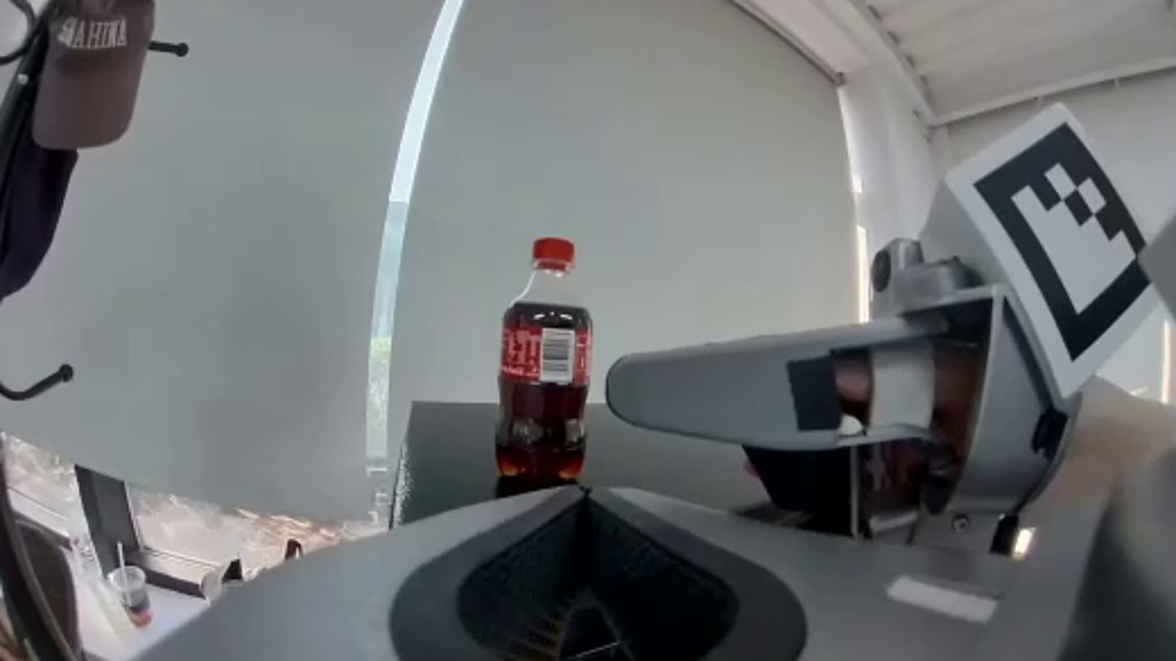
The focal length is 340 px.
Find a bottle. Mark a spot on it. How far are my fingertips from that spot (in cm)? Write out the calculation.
Where the fingertips would meet: pixel (608, 479), depth ≈ 11.0 cm
Bottle: pixel (548, 327), depth ≈ 20.8 cm
Ahead = object depth - fingertip depth = 20.8 - 11.0 = 9.8 cm
Right of the fingertips ≈ -3.1 cm
Down from the fingertips ≈ -5.1 cm
Distance = √(ahead² + right² + down²) = √(9.8² + (-3.1)² + (-5.1)²) = 11.5 cm
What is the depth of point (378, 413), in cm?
60.0
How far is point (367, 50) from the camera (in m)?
0.57
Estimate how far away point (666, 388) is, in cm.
10.6
